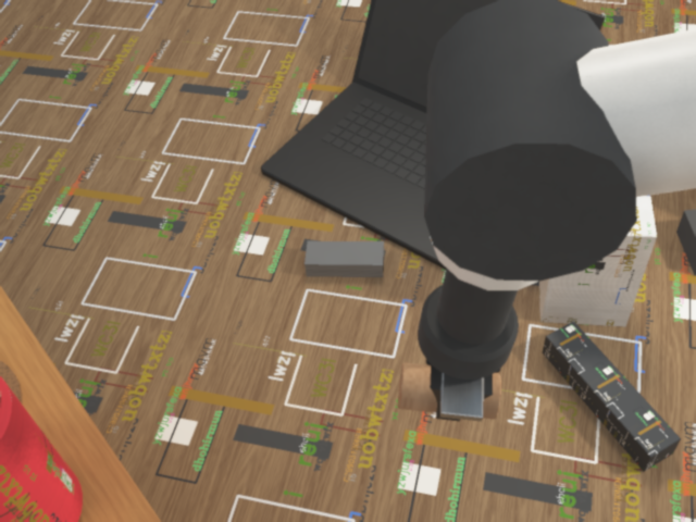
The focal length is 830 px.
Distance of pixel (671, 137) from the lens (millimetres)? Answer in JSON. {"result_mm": 323}
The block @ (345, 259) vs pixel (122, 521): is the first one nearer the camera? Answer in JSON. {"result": false}
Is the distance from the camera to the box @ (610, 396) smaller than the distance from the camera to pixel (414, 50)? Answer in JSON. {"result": true}
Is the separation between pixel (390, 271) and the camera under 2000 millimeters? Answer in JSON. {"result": true}
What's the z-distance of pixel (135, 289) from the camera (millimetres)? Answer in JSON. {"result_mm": 1097}
